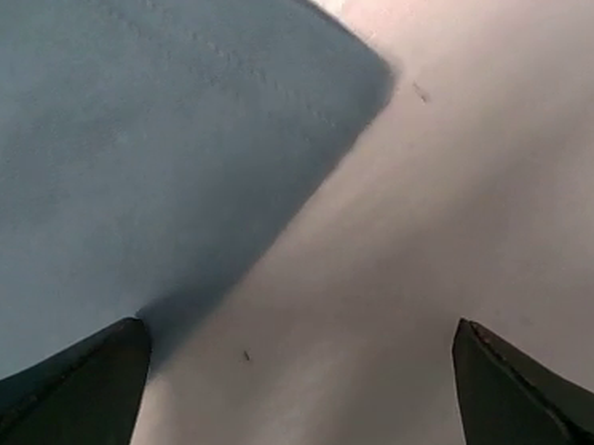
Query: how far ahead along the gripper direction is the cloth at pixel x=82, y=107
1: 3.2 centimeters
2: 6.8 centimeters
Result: 1
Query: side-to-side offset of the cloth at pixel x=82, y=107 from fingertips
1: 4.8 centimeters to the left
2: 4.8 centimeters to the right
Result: 1
